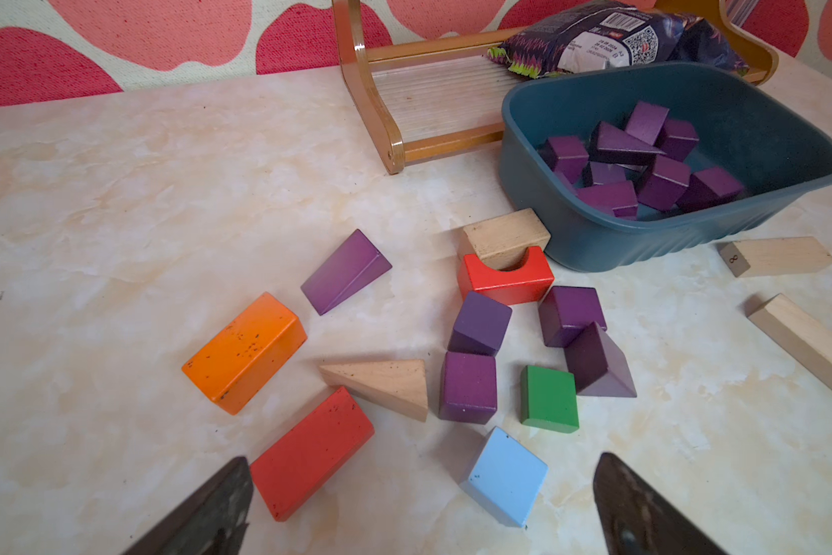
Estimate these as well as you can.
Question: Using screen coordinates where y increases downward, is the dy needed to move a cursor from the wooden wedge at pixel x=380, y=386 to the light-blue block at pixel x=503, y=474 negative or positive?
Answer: positive

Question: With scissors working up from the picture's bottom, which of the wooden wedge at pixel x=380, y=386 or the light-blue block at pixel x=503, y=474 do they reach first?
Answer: the light-blue block

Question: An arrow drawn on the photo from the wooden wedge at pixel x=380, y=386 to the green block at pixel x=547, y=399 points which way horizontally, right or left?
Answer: right

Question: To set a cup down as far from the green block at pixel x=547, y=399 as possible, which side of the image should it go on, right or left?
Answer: left

